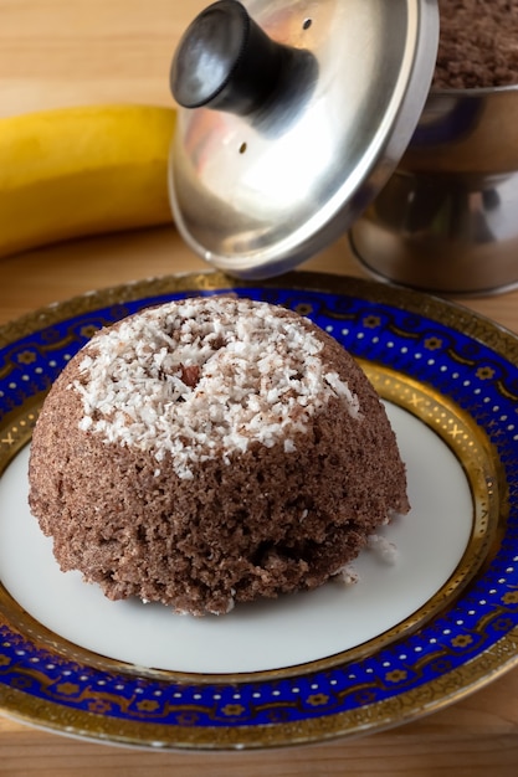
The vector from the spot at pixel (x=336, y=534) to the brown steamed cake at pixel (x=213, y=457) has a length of 0.048 meters.
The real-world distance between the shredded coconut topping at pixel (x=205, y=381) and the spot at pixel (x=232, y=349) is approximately 0.018 meters.
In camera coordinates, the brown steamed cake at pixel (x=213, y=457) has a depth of 0.488 meters.
